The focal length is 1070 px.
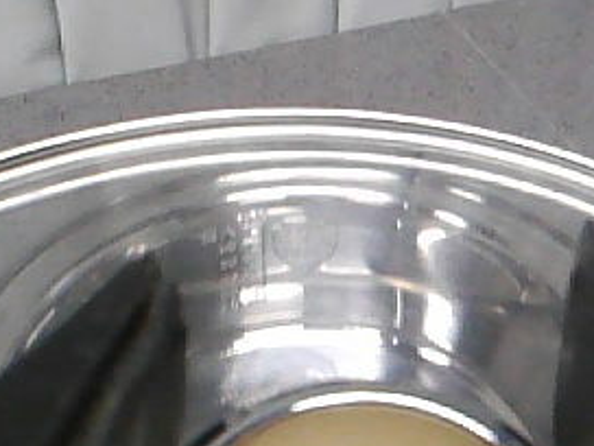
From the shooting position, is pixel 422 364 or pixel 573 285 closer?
pixel 573 285

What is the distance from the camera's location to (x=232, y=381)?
0.20 meters

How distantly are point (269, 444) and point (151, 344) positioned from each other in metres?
0.02

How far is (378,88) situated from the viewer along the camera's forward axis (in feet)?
2.31

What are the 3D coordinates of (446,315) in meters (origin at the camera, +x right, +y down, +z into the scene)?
(0.028, 0.018, 0.205)

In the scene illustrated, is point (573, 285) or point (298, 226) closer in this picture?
point (573, 285)

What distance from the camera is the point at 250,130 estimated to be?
196 mm

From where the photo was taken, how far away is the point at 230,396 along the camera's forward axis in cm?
19.8

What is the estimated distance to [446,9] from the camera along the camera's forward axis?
2.575ft

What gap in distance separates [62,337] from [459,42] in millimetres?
676

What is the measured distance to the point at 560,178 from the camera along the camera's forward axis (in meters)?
0.19

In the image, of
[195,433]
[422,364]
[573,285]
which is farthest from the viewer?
[422,364]

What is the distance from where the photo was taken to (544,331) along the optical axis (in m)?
0.20

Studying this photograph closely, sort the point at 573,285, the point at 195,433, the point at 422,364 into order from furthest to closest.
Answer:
the point at 422,364, the point at 195,433, the point at 573,285

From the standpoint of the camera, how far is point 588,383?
0.374 feet

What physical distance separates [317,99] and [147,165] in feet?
1.67

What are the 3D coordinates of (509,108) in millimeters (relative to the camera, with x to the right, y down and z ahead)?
(139, -74, 688)

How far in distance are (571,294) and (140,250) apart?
9.3 centimetres

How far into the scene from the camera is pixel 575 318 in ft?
0.40

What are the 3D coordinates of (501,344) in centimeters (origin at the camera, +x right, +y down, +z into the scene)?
(3.9, 2.3, 20.4)

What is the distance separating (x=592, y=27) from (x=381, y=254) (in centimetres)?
61.6

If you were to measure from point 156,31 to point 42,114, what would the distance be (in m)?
0.09
